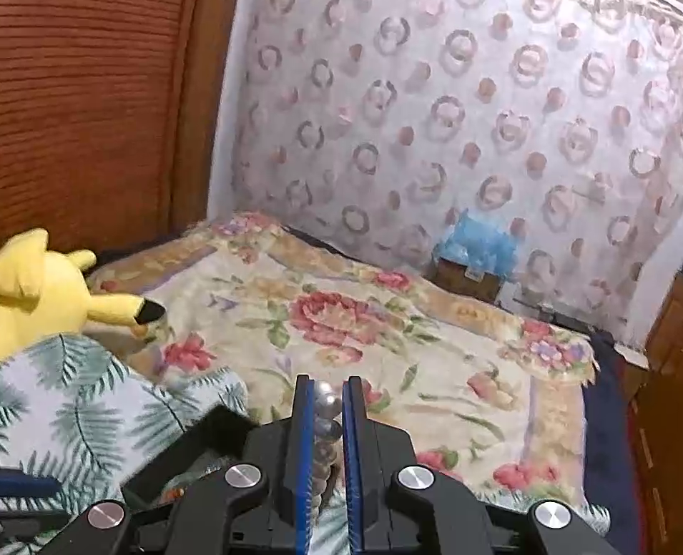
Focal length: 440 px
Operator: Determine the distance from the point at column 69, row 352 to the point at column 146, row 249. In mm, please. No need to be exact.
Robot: 846 millimetres
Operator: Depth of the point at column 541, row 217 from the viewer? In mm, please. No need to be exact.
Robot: Roughly 1871 millimetres from the viewpoint.
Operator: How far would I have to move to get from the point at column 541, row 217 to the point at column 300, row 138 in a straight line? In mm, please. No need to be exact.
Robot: I get 1244 millimetres.
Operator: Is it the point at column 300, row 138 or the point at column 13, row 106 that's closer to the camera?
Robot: The point at column 13, row 106 is in front.
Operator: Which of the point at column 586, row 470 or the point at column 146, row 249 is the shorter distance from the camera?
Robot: The point at column 586, row 470 is closer.
